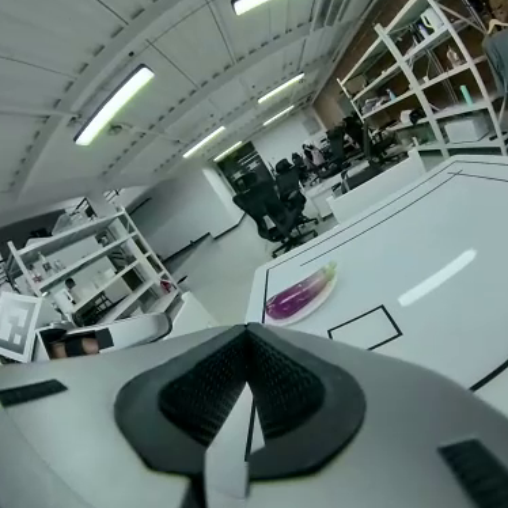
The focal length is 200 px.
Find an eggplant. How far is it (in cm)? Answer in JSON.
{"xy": [288, 303], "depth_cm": 37.7}
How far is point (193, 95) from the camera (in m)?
3.195
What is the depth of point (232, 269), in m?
3.409
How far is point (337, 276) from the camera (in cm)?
41.6
